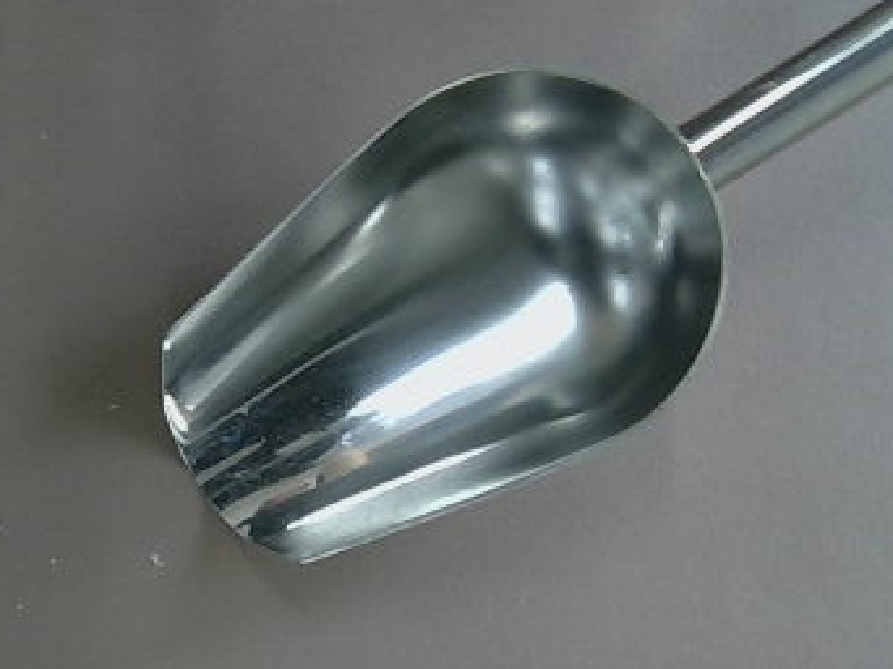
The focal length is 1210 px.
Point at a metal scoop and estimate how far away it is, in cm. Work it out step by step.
Pixel: (460, 301)
Edges: (487, 74), (711, 326)
Apparent size = √((711 − 487)² + (326 − 74)²) = 337 px
Actual size ≈ 8.4 cm
Depth = focal length × actual size / apparent size = 1210 × 8.4 / 337 = 30.2 cm
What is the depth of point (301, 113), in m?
0.34
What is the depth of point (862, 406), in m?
0.34
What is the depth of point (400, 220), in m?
0.31
